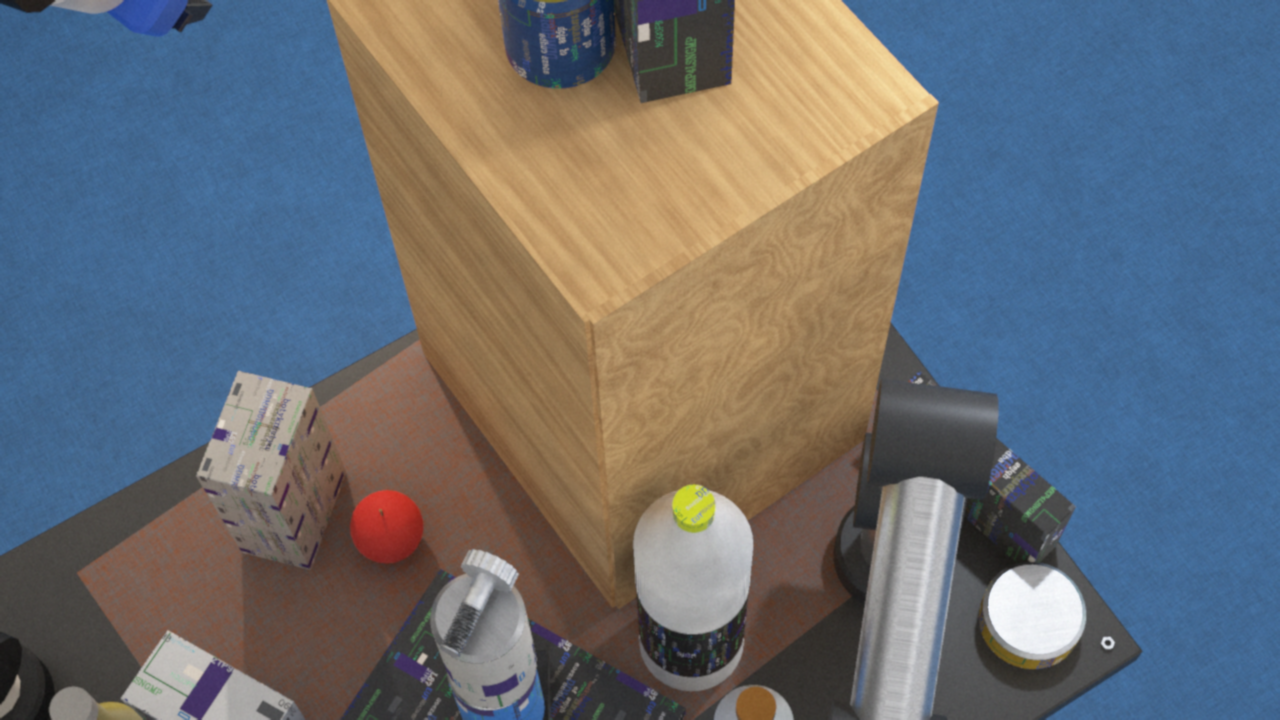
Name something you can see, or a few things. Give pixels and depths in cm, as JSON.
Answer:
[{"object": "bolt", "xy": [477, 596], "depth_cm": 129.4}]

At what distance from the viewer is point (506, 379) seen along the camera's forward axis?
146.0 centimetres

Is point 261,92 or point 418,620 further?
point 261,92

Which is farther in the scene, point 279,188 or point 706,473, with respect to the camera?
point 279,188

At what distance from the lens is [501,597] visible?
1.321m

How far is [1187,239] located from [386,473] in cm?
136.3

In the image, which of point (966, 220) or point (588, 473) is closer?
point (588, 473)

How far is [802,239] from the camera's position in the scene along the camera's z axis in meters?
1.243

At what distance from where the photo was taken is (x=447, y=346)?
5.260 ft

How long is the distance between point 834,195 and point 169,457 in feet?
4.882

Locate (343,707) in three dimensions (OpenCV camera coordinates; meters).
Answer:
(-0.247, 0.290, 1.592)

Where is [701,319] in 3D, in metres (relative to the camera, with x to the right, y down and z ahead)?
(0.040, -0.026, 1.242)

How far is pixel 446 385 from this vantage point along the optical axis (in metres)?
1.719

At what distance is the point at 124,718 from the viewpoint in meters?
1.426

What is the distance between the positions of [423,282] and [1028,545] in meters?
0.546

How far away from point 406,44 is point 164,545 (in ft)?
2.023

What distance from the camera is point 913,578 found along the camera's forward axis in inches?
51.96

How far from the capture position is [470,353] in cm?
152.9
